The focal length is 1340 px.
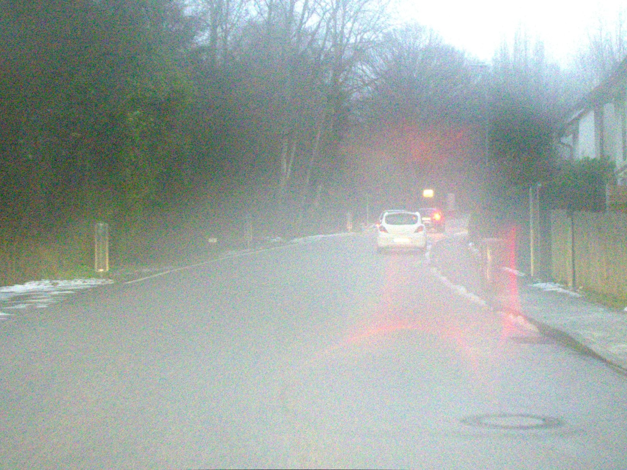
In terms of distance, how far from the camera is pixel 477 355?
14397 millimetres

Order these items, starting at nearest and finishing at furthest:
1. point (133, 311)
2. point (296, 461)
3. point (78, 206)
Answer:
point (296, 461) → point (133, 311) → point (78, 206)

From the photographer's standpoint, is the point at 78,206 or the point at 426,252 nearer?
the point at 78,206

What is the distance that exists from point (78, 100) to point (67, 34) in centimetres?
247

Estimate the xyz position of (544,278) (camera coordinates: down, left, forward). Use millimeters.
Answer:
(836, -4500, 26307)

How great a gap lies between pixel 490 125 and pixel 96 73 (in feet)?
106

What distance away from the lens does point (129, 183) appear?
1368 inches

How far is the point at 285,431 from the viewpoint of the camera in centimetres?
909

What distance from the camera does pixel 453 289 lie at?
25241mm

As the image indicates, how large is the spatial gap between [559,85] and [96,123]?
3095 cm

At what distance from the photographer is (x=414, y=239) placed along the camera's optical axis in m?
45.8

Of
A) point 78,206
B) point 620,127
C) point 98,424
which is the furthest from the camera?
point 620,127

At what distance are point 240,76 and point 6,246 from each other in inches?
994

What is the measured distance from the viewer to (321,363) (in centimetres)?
1350

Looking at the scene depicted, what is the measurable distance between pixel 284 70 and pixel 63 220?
2620cm

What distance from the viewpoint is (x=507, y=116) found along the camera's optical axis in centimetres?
5701

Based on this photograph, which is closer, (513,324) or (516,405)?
(516,405)

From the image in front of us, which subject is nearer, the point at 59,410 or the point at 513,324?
the point at 59,410

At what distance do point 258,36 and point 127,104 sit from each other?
22.0 metres

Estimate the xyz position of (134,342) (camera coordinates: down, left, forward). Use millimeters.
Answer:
(1192, 2001, 15006)

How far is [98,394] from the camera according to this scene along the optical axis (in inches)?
433

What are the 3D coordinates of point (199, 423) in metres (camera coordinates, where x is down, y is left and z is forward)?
(1.34, 0.81, 9.57)

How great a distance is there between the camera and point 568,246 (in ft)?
79.5
